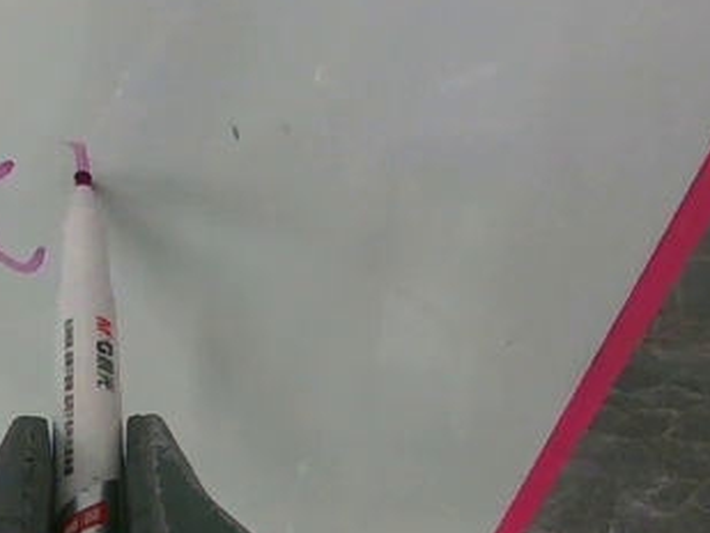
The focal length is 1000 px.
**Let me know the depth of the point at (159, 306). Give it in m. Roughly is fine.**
0.21

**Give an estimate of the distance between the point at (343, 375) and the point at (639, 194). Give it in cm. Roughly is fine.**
7

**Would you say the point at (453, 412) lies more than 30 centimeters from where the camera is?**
no

